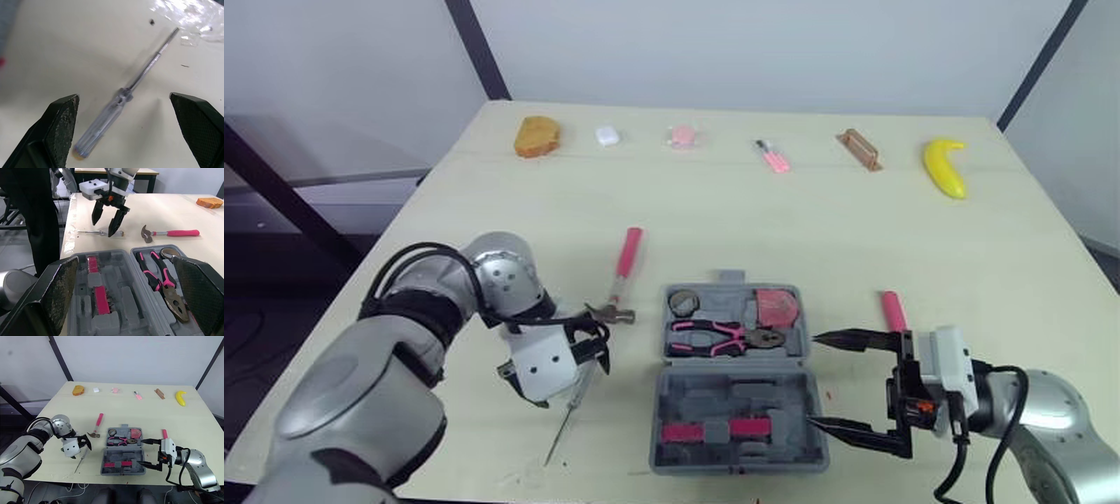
1. Can you tell how far the screwdriver @ (119, 104) is from the camera? Use inches. Round it. Digits only.
4
2. Pixel (184, 24) from pixel (117, 29), distance? Use inches. Round it. Digits only.
2
3. Compute the depth of pixel (117, 29) in camera coordinates. Use inches. Round it. Digits only.
4
4. What is the Euclidean distance between pixel (196, 103) and pixel (142, 145)? Use inches. Round it. Digits only.
2
5. What depth would a depth sensor at the camera report for pixel (142, 145)? Use inches. Round it. Digits only.
4
6. Which is farther away in this picture, pixel (196, 103) or pixel (160, 29)?
pixel (160, 29)
7. Could you estimate how far pixel (88, 144) is from the camera? Use inches. Round it. Digits only.
4
8. How far into the scene is pixel (128, 156), counting from the camera? Use inches. Round it. Digits only.
4
